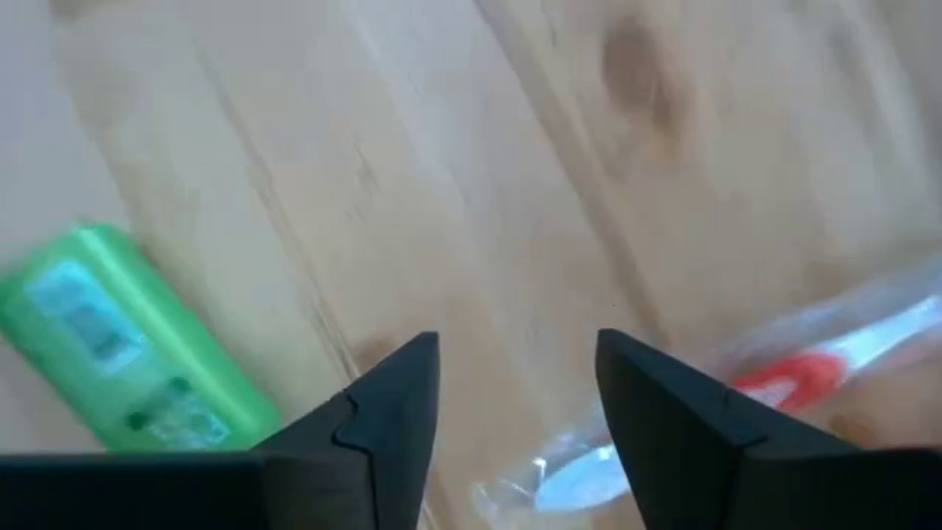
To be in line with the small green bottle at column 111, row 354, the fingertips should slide 10cm left.
